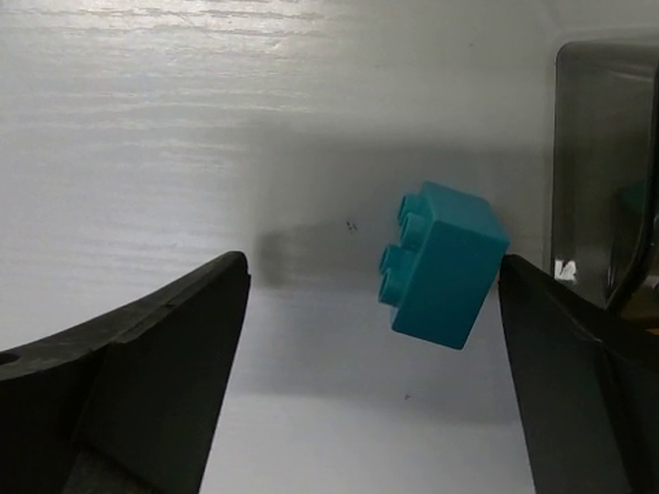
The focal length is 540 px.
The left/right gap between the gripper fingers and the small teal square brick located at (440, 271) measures 1.7 centimetres right.
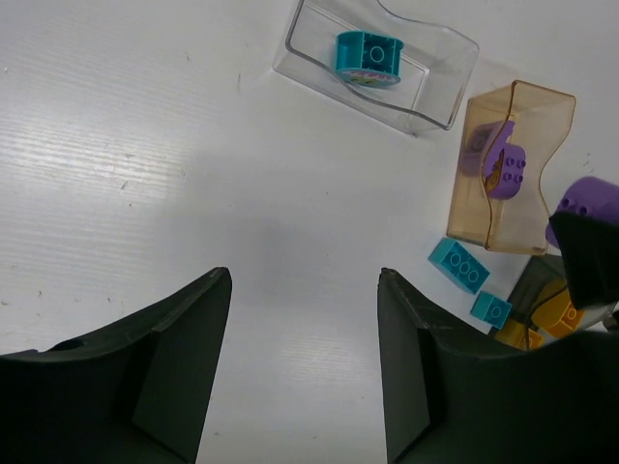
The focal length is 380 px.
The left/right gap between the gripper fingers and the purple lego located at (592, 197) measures 22.1 centimetres right.
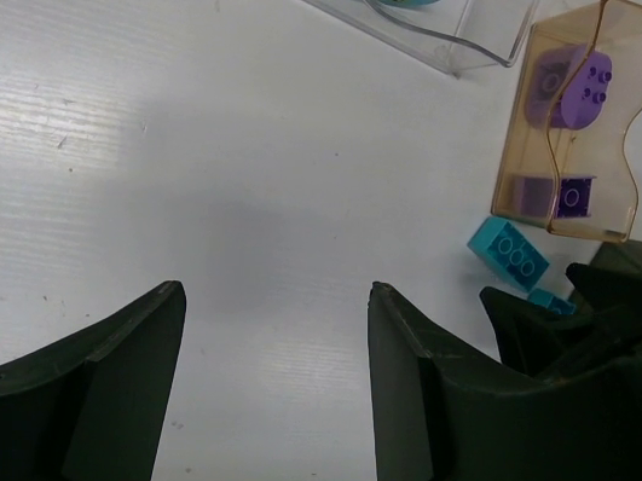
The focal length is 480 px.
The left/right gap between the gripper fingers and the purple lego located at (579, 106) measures 23.0 centimetres right.
